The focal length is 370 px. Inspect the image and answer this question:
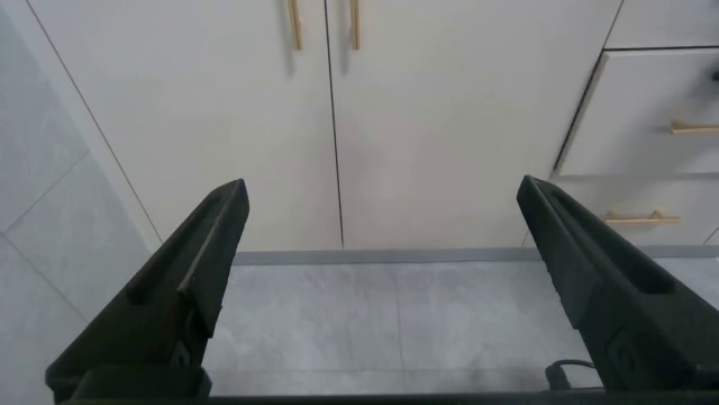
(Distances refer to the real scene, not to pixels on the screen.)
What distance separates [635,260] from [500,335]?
848 millimetres

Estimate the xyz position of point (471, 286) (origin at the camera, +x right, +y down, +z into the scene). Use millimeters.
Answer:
(286, 207, 930)

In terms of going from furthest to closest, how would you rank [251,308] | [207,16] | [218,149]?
[251,308] > [218,149] > [207,16]

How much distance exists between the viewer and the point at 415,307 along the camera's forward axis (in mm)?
892

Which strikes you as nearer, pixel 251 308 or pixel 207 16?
pixel 207 16

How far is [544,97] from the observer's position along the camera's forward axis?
612 millimetres

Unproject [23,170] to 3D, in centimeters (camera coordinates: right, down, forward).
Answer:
(-48.0, -5.0, 50.7)

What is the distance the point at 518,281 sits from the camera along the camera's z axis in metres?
0.94

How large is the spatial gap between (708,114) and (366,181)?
631 mm

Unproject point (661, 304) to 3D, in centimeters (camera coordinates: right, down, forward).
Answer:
(6.1, 2.0, 7.3)

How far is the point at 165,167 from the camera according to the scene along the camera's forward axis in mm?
683

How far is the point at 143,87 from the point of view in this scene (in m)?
0.57

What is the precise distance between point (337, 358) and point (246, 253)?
35.3 centimetres

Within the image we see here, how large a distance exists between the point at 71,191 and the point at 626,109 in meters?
0.96

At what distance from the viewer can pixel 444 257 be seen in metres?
0.98

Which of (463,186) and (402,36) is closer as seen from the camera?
(402,36)

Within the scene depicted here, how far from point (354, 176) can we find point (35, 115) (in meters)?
0.51

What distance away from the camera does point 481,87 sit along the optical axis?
595mm

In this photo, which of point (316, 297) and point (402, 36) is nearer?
point (402, 36)

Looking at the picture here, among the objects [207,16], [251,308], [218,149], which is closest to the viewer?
[207,16]

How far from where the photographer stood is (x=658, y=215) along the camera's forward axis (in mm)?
809

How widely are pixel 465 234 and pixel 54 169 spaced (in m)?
0.80

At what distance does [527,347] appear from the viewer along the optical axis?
0.82 meters
